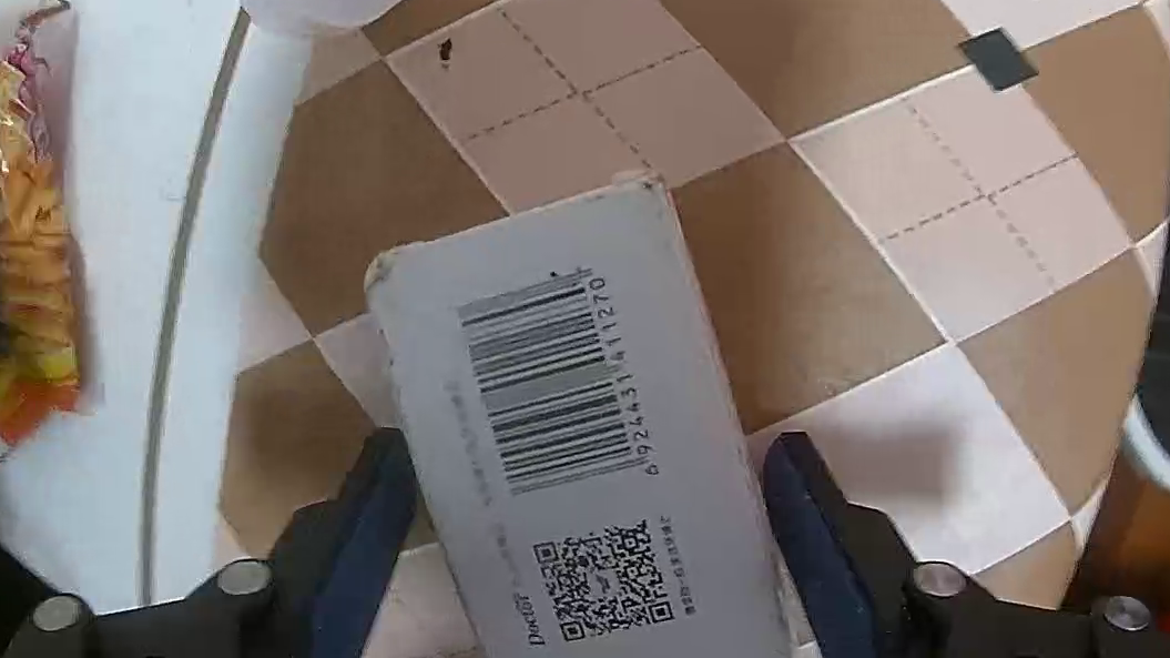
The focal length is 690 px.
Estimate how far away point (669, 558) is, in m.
0.092
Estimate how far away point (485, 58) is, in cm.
12.8
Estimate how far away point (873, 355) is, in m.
0.117
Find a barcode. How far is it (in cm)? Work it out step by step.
Position in the image: (548, 382)
Edge pixels: (528, 286), (573, 480)
Size in the image = √((573 − 528)² + (480 − 286)²) = 199 px
True size ≈ 2.8 cm
Distance from the camera = focal length × true size ÷ size in the image = 690 × 2.8 ÷ 199 = 9.7 cm
